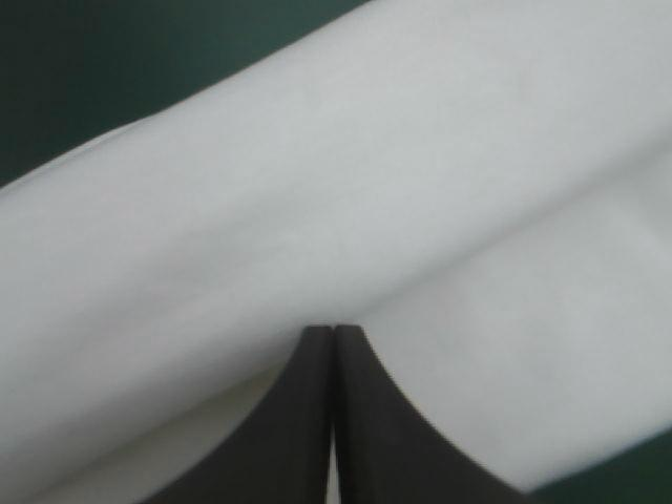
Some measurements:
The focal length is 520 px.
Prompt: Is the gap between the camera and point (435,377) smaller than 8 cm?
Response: no

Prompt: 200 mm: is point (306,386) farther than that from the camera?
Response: no

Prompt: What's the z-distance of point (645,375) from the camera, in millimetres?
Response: 166

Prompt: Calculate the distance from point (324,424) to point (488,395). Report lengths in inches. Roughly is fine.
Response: 4

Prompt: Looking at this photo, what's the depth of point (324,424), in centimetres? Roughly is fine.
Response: 8

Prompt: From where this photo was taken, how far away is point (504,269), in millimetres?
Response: 157

